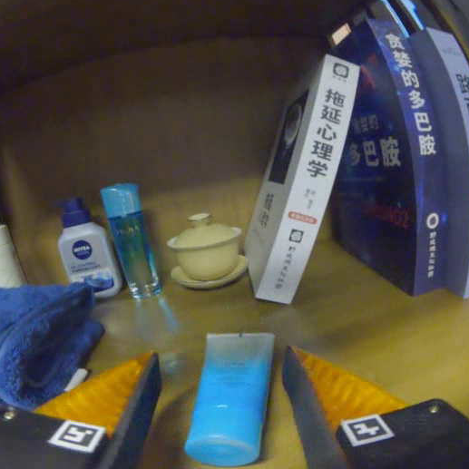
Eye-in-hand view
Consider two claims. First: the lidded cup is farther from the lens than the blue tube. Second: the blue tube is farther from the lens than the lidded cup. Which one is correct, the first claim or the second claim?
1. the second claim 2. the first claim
2
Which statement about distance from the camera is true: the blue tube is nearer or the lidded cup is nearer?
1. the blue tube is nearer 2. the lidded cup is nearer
1
